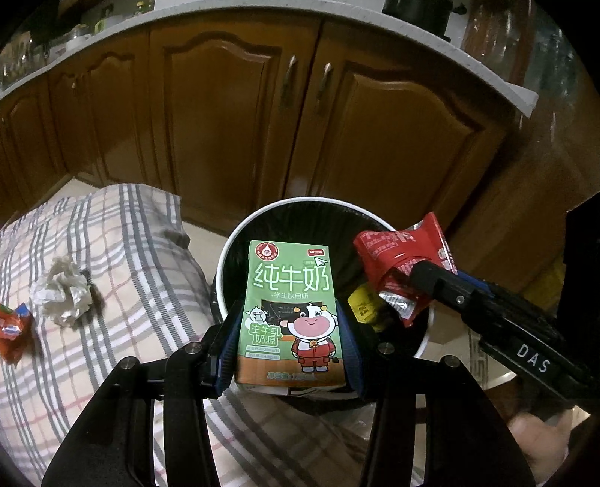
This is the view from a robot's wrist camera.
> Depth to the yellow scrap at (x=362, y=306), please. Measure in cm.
22.0 centimetres
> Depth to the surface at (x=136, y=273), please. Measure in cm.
16.6 centimetres
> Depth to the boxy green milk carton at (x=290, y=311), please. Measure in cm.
10.4 centimetres
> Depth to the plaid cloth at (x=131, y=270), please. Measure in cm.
16.7 centimetres
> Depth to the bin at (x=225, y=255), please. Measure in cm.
18.3 centimetres
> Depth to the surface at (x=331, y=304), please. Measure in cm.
10.8 centimetres
